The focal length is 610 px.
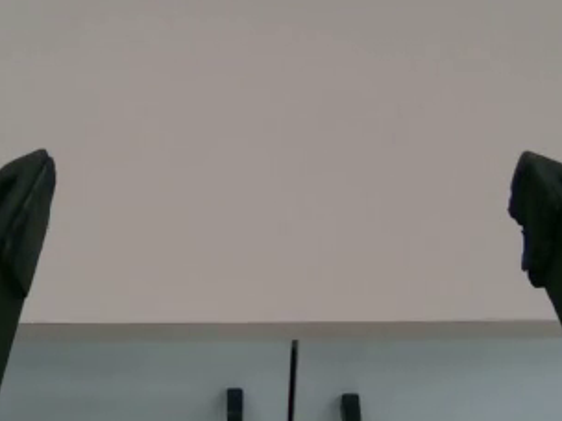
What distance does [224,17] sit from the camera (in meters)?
0.595

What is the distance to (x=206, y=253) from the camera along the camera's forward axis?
0.383m

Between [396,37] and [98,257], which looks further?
[396,37]

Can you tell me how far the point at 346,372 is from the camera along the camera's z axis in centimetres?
40.7

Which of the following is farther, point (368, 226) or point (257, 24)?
point (257, 24)

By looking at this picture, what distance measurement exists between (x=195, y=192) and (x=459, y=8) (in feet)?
1.229

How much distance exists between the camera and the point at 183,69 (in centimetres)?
52.7

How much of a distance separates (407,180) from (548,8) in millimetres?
328

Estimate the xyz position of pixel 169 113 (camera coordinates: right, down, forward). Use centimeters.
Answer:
(-9.1, -7.8, 48.0)

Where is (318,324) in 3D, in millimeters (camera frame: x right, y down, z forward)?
(21, 65, 352)

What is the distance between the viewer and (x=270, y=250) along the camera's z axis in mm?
387

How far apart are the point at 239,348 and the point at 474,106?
0.906ft

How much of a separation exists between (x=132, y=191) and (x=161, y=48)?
192 mm

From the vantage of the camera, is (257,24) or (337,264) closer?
(337,264)

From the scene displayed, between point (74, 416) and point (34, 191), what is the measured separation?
38.5 centimetres

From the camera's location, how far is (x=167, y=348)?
0.394 metres

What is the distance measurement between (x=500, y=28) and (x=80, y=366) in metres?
0.489

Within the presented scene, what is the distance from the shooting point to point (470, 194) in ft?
1.405

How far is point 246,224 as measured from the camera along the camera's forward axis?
401mm

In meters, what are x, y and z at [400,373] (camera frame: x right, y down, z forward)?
(0.077, 0.106, 0.404)

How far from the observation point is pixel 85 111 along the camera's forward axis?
0.479 meters
